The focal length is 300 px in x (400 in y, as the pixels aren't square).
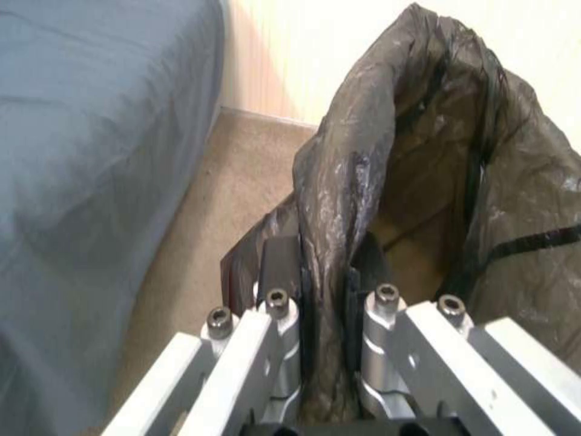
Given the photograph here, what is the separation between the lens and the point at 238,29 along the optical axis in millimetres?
818

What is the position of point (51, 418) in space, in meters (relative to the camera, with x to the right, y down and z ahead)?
(-0.206, 0.127, 0.257)

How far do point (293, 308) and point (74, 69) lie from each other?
40.2cm

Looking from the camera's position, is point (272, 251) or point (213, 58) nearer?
point (272, 251)

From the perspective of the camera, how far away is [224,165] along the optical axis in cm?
79.3

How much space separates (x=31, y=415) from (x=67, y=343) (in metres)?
0.05

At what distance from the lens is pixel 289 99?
2.974 ft

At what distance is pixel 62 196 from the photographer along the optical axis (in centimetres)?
26.6

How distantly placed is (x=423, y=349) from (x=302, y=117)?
896mm

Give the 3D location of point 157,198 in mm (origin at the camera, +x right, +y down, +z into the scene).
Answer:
(-187, -26, 422)

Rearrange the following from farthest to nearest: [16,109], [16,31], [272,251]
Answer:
[16,31] > [16,109] > [272,251]

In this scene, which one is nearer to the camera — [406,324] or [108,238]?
[406,324]

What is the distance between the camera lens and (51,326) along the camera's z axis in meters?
0.25

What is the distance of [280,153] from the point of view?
0.85 metres

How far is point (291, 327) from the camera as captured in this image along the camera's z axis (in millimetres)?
97

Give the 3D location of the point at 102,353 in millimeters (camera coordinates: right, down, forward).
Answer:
(-203, 107, 321)

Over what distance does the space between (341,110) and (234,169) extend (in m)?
0.68

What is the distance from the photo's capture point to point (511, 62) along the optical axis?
0.74 m

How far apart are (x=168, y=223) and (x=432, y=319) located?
0.46 m

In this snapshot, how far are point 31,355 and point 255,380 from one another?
25.7 centimetres

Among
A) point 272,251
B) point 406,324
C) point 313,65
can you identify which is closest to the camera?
point 406,324

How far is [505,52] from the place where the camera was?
28.61 inches

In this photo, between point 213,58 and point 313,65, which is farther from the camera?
point 313,65
